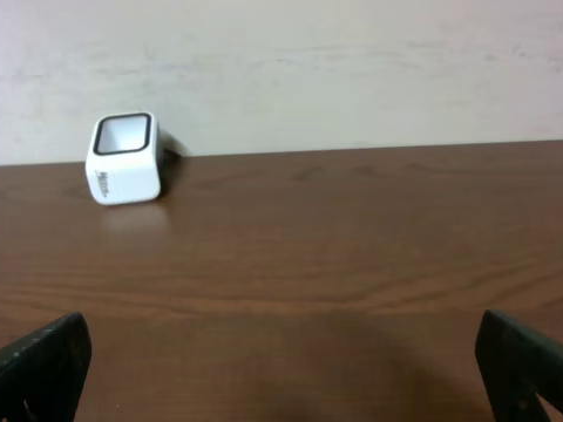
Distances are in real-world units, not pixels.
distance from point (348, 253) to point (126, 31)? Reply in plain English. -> The distance separating point (348, 253) and point (126, 31) is roughly 42.6 centimetres.
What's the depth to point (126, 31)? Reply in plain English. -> Seen from the camera, point (126, 31) lies at a depth of 51.7 centimetres.
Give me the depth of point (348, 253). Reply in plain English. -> The z-distance from the camera to point (348, 253) is 37.7 centimetres.
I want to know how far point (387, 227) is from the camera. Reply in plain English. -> The image puts point (387, 227) at a depth of 41.1 centimetres.
